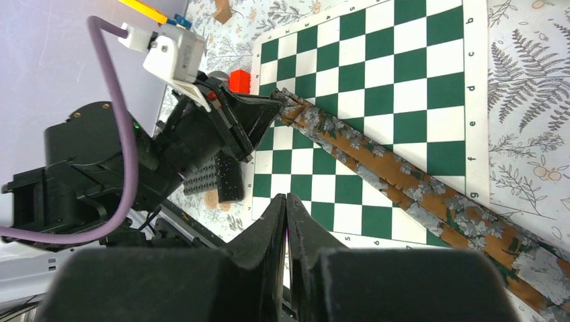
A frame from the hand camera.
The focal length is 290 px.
**Question:** left or right of the jaws: the chessboard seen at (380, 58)
Answer in a sentence.
**Answer:** To line up with the chessboard, the gripper must shift right.

**Question:** How far in front of the tool tip does the chessboard sit along the approach axis, ignoring sideways offset (centimetres)? Answer in a sentence.
**Answer:** The remaining forward travel before the fingers are even with the chessboard is 25.2 cm.

